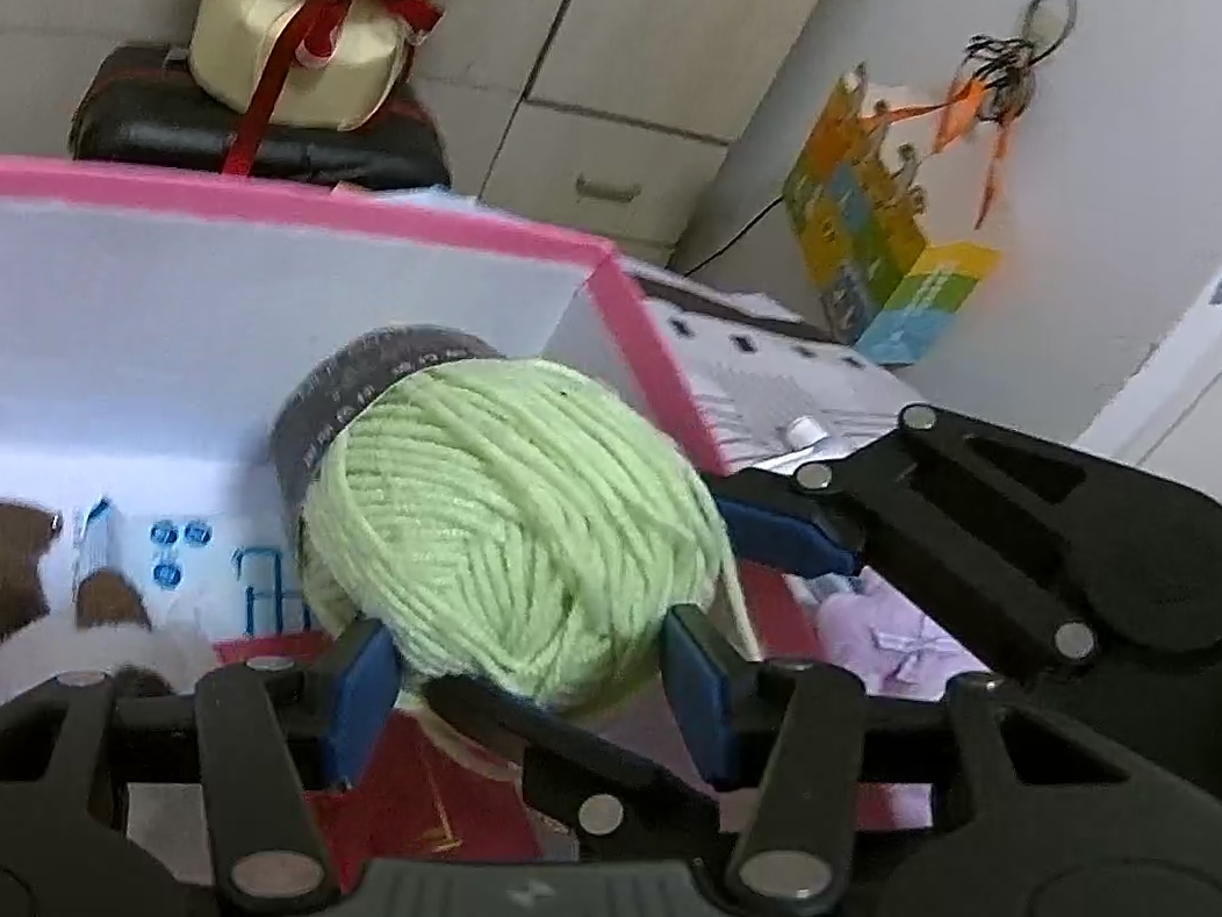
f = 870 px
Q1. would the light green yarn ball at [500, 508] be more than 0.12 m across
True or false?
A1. false

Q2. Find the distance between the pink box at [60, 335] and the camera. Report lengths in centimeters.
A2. Roughly 22.2 cm from the viewpoint.

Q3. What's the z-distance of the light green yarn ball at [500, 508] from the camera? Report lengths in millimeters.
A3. 149 mm.

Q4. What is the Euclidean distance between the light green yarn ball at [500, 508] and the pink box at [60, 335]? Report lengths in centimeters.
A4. Roughly 15.3 cm in a straight line.

